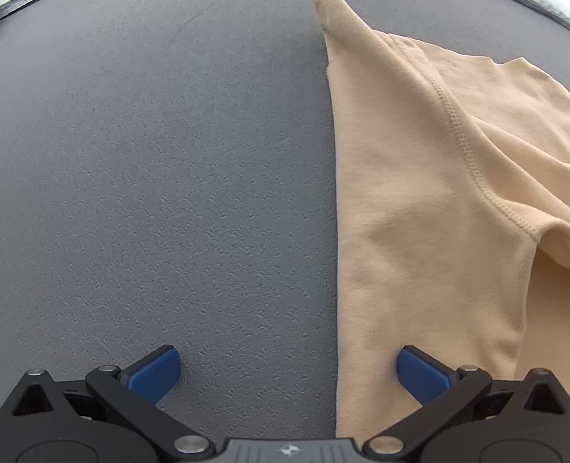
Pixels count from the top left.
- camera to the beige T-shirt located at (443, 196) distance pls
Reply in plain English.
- Somewhere near 147 millimeters.
